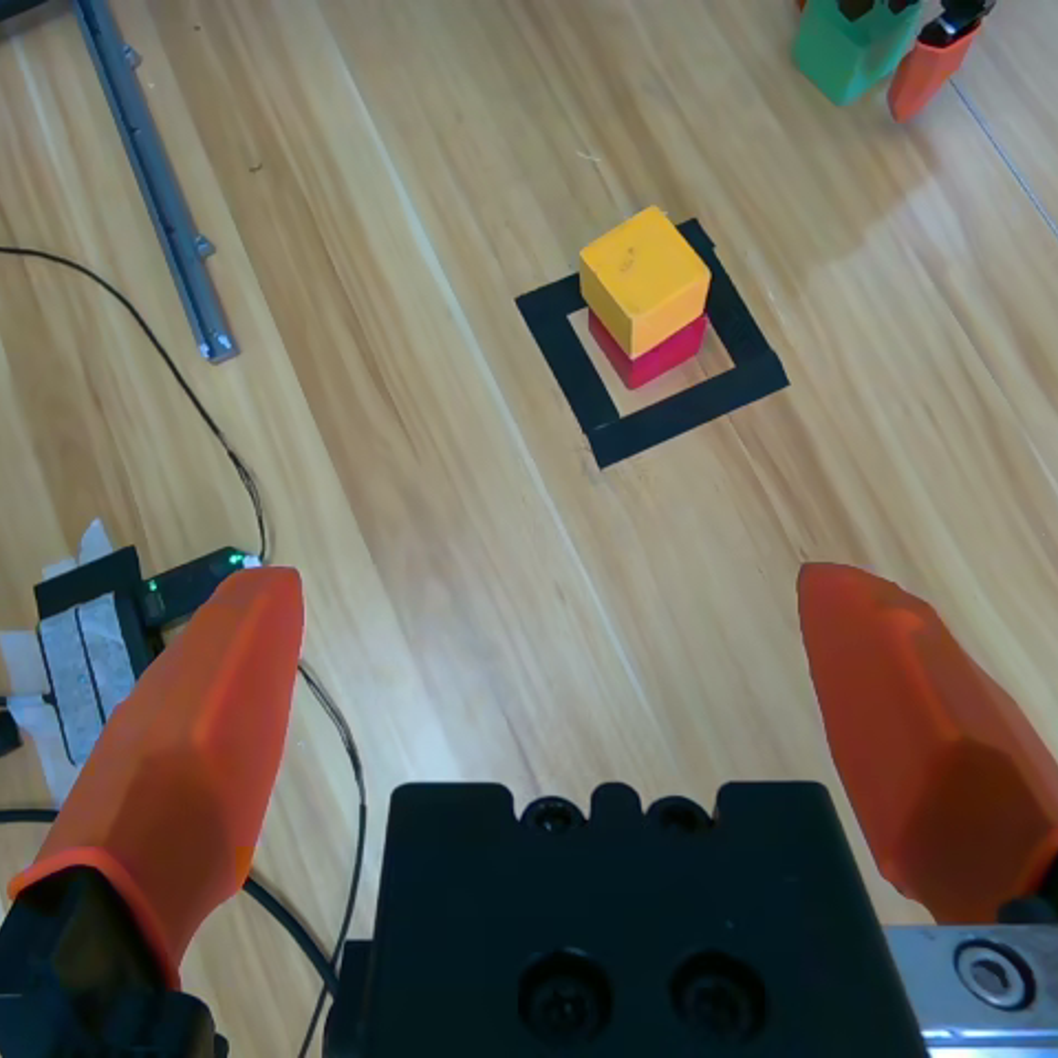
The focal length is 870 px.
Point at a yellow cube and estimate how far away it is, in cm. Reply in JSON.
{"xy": [642, 276], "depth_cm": 35.7}
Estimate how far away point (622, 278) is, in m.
0.358
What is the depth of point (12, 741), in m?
0.413
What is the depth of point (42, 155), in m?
0.488
